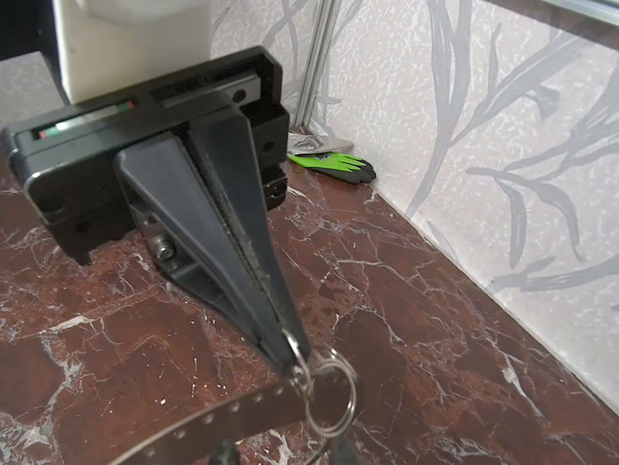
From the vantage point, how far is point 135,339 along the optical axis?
41.0cm

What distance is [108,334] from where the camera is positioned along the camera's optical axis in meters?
0.405

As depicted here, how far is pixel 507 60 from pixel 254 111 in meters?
0.589

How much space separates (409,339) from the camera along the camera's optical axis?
0.526m

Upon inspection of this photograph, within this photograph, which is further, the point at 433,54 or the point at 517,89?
the point at 433,54

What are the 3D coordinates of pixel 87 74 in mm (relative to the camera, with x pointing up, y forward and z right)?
(46, 112, -70)

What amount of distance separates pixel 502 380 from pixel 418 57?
21.00 inches

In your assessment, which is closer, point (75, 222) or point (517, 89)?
point (75, 222)

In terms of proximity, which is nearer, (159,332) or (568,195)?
(159,332)

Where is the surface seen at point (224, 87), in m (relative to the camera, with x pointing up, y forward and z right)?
(0.052, 0.142, -0.033)

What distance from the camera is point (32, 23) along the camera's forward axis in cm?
16.9

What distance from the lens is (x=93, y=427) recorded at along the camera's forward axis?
1.096ft

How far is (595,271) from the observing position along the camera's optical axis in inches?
22.12

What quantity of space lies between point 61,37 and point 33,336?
397mm

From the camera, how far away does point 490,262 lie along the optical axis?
676 millimetres

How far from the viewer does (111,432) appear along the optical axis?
336 mm

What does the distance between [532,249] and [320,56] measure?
0.607 meters

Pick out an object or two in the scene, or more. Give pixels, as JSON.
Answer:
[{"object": "bigger split ring", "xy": [330, 398]}, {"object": "small wire ring", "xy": [295, 349]}]
